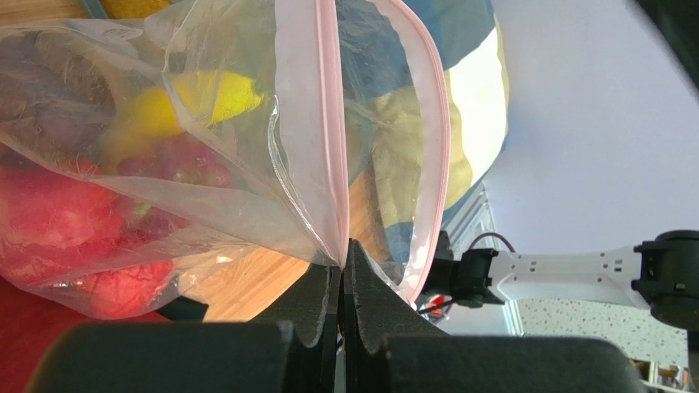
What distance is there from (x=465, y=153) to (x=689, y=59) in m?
0.428

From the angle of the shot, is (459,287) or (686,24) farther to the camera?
(459,287)

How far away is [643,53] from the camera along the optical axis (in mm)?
600

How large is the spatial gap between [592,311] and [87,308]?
253.5cm

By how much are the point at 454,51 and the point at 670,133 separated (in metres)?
0.400

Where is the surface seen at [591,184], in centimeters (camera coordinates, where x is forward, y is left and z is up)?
(74.4, -44.4, 2.1)

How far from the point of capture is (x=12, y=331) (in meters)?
0.267

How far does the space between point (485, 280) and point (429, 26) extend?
36.2 centimetres

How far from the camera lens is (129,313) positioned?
0.291m

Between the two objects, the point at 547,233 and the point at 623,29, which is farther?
the point at 547,233

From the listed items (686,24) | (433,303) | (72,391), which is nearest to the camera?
(72,391)

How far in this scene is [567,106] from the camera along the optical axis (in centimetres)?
69.4

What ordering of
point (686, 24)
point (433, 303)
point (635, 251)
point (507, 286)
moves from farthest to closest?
point (433, 303) > point (507, 286) > point (635, 251) > point (686, 24)

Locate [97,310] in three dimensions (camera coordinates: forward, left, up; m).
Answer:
(0.280, 0.177, -0.080)

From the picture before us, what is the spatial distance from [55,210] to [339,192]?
21.0cm

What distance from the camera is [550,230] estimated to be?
840 millimetres

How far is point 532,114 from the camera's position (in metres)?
0.732

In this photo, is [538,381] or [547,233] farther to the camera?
[547,233]

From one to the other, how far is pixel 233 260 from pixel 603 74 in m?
0.623

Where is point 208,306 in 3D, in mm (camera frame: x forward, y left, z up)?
(413, 145, -113)

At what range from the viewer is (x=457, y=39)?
0.511 m

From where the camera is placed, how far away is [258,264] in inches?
18.44

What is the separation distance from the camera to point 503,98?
2.094ft
